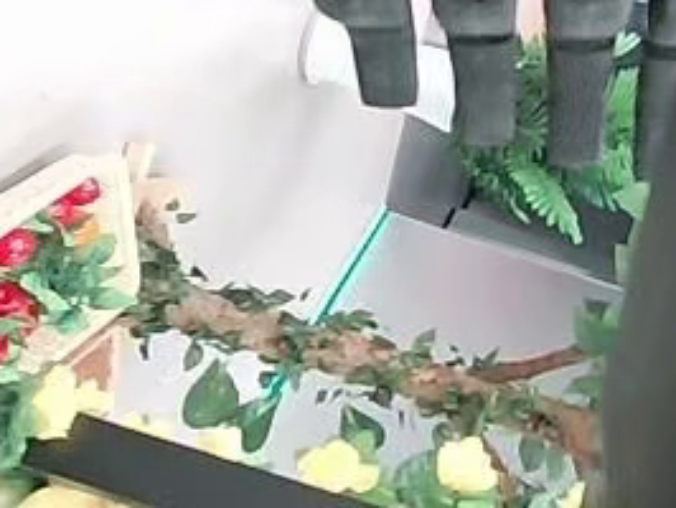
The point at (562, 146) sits 176mm from the camera.
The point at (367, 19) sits 132mm from the camera.
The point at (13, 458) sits 422mm from the camera.
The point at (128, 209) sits 1520mm from the camera.
